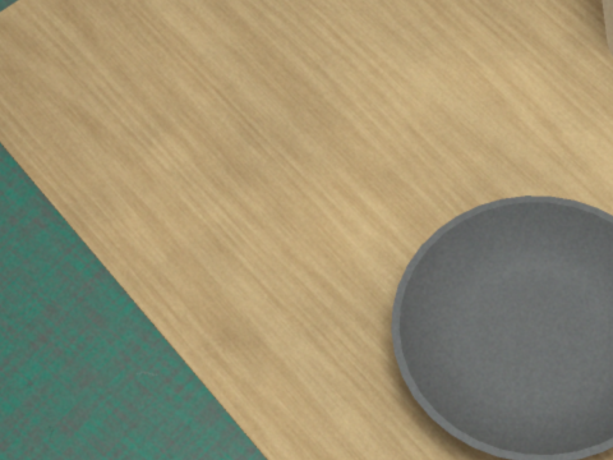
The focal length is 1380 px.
<question>The bowl at pixel (539, 329) to the spot at (164, 410), how far? I need it in cm. A rough figure will do.</question>
<answer>15 cm.</answer>
<question>The spot at (548, 360) is how far from the spot at (474, 313)? I need it in cm. A rough figure will do.</question>
<answer>3 cm.</answer>
<question>Which of the spot at (287, 92) or the spot at (568, 401) is the shorter distance from the camera?</question>
<answer>The spot at (568, 401).</answer>
<question>Is the gap between the camera and the bowl at pixel (539, 329) smaller than 90 cm? (yes/no)</question>
<answer>Yes.</answer>
<question>Distance of the spot at (287, 92) relative to the spot at (55, 376)? I need it in cm. A rough figure will do.</question>
<answer>16 cm.</answer>
<question>Could you tell me how far apart the spot at (512, 260) and the spot at (568, 401) really are? I need it in cm. A rough figure will do.</question>
<answer>6 cm.</answer>
<question>How far is the spot at (55, 376) from me, looking through this camera? I need it in cm. A rough figure will do.</question>
<answer>55 cm.</answer>
